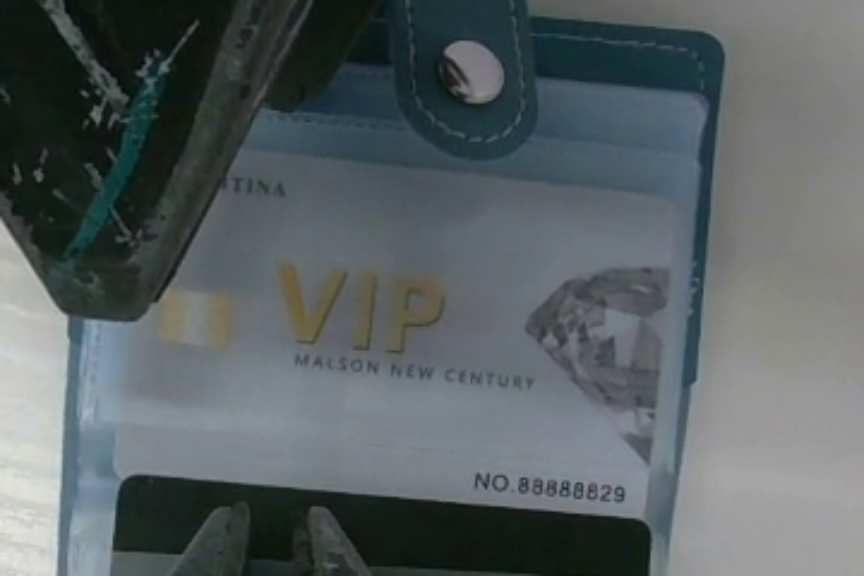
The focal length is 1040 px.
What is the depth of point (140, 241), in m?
0.110
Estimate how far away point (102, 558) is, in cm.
16.5
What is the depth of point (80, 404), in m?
0.166
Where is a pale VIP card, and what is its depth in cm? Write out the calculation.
Pixel: (402, 344)
Opposite edges: (388, 495), (417, 170)
Apparent span = sqrt((417 - 388)**2 + (495 - 170)**2) = 326 px
Physical span ~ 5.2 cm
Distance = focal length * physical span / apparent span = 1040 * 5.2 / 326 = 16.6 cm
